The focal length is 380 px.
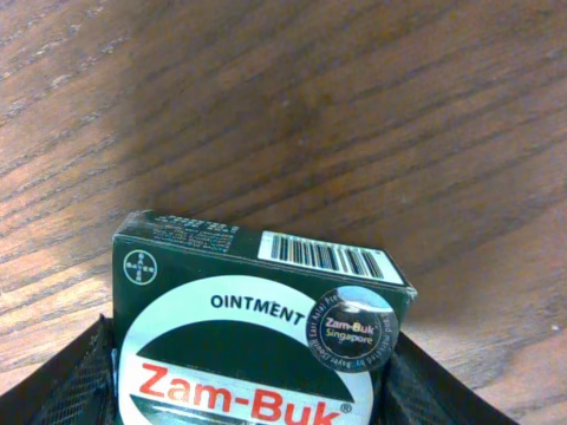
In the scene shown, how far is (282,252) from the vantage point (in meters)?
0.085

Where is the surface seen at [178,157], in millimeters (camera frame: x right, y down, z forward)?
(-27, -14, 97)

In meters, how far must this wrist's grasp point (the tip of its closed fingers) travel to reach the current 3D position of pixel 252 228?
0.031

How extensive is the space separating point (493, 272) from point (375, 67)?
59 mm

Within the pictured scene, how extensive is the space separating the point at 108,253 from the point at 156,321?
35 mm

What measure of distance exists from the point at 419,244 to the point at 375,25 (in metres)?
0.054

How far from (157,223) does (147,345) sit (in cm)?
2.8

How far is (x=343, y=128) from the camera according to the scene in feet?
0.310

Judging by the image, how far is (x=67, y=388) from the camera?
64mm

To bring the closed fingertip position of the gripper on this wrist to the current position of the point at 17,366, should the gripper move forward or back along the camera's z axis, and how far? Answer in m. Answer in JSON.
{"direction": "forward", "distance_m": 0.020}

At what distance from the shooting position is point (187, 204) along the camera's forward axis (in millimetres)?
100

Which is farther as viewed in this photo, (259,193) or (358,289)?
(259,193)

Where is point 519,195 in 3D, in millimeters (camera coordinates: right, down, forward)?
(56, -4, 97)

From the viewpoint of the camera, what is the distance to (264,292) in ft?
0.255

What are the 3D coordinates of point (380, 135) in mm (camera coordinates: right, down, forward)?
(23, -19, 95)

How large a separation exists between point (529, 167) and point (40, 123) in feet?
0.404

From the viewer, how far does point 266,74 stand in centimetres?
9.2

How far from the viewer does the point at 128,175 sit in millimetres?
99

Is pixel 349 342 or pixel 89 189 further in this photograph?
pixel 89 189

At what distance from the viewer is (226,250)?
0.263 ft

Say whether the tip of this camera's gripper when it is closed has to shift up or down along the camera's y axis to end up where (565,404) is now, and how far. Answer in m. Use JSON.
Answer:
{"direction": "down", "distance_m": 0.017}

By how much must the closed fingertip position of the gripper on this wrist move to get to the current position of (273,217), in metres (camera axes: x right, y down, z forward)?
(0.007, -0.033, 0.006)

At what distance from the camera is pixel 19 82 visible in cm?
9.3
